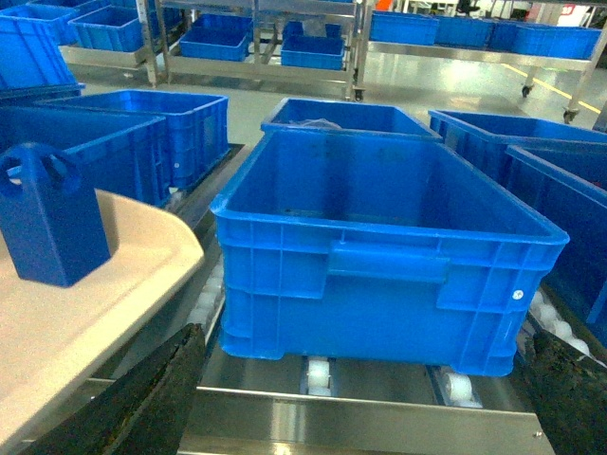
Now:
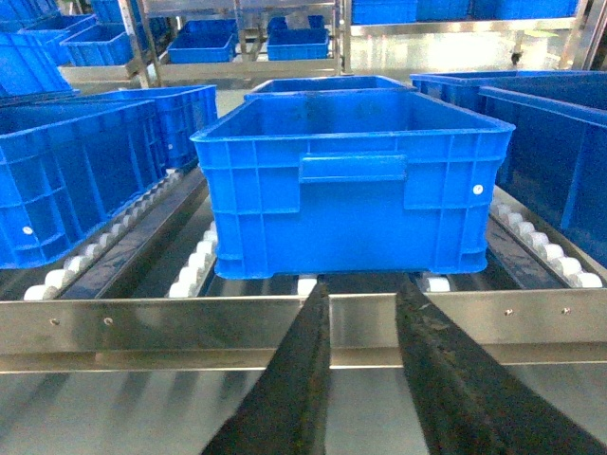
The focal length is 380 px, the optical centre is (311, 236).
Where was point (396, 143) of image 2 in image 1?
[440, 243]
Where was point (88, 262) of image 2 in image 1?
hidden
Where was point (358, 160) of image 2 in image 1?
[396, 259]
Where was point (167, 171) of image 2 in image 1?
[170, 190]
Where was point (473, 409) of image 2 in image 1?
on the gripper
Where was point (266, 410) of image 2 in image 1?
on the gripper
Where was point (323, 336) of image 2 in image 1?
on the gripper
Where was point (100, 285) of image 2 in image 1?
hidden
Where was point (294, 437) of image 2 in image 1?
on the gripper
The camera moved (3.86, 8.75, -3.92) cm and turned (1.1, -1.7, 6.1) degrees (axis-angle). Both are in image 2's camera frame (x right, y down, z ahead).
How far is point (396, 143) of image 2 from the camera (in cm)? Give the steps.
Match in image 1: (440, 243)
Lens distortion: small
Corrected for the turn = (440, 243) rotated by (-1.1, 1.7, -6.1) degrees = (453, 236)
Disparity in y = 236 - 143 = 93 px
Pixels from centre = 236 - 236 = 0 px
Depth = (focal length × move down - pixels from centre × move ahead) / disparity = (380 × 8.75 - 0 × (-3.92)) / 93 = (3325 - 0) / 93 = 3325 / 93 = 35.8 cm
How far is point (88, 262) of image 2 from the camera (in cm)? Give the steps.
Match in image 1: hidden, so can't triangulate
Depth by eye ≈ 48.2 cm
